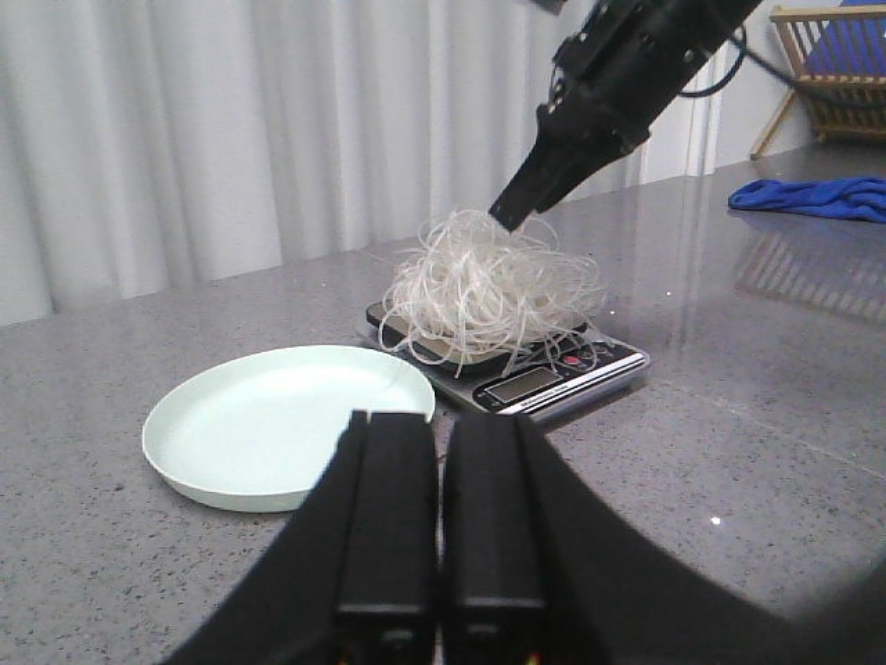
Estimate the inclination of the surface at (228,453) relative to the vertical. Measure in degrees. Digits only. 88
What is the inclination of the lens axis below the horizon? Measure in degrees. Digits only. 24
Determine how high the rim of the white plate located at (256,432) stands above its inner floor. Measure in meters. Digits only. 0.02
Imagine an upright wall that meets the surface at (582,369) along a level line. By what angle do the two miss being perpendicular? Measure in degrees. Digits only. 4
